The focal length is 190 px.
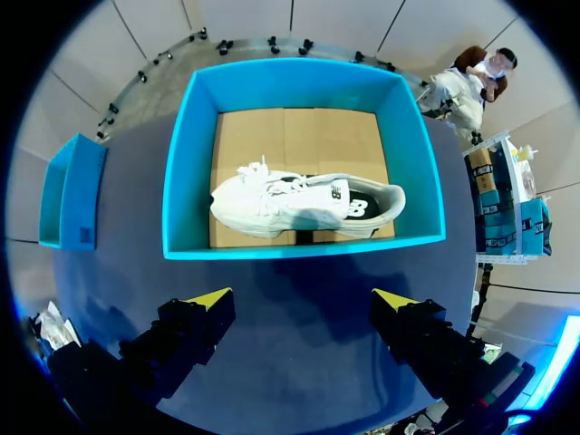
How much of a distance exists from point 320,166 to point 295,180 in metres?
0.12

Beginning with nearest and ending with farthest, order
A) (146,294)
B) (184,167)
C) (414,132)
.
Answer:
(184,167) → (414,132) → (146,294)

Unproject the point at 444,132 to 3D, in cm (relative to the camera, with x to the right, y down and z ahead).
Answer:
(41.9, -26.7, 40.3)

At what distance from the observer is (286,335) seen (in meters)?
0.32

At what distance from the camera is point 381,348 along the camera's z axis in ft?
1.08

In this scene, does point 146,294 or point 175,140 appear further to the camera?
point 146,294

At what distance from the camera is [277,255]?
195 millimetres

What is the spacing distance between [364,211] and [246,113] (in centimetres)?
30.8

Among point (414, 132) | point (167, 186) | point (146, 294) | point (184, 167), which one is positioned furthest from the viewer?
point (146, 294)

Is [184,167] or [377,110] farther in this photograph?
[377,110]

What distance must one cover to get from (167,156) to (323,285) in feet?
1.41

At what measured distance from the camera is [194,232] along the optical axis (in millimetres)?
258

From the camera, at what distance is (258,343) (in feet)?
1.02

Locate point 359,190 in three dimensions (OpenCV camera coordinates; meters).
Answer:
(0.090, -0.051, 0.292)

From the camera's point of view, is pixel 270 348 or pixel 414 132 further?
pixel 270 348

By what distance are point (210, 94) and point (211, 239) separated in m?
0.28

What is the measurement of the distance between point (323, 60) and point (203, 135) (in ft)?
0.80

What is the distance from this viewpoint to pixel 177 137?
19.6cm

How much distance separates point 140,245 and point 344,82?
1.742ft

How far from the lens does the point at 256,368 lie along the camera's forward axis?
0.998 feet

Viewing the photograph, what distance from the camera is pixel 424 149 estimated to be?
23.8 centimetres

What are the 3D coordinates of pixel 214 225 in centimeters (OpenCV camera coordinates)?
(-16.0, 0.4, 31.9)

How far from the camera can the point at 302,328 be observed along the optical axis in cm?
32.2
